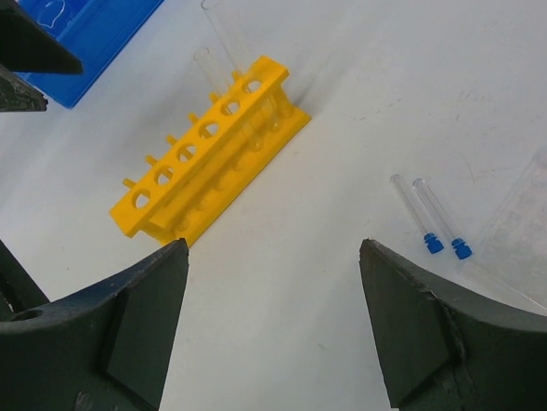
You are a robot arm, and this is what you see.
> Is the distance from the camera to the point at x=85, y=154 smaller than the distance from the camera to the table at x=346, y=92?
no
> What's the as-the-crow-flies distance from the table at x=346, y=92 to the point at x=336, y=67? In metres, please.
0.04
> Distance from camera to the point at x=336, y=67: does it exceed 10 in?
yes
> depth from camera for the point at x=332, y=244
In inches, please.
15
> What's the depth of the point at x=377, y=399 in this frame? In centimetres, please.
30
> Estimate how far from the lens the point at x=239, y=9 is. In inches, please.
22
